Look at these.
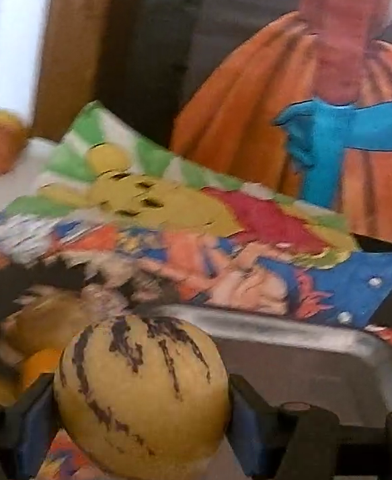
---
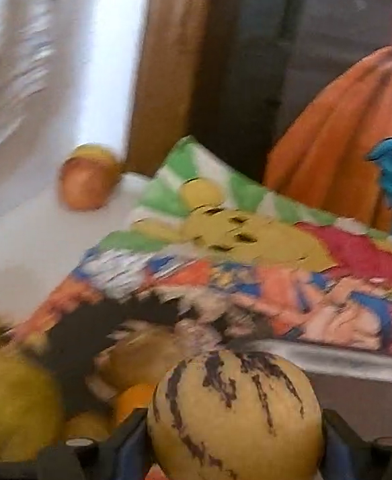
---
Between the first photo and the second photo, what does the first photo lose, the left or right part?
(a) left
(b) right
(a)
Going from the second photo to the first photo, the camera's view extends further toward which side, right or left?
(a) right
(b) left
(a)
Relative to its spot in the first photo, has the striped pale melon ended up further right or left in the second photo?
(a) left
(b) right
(b)
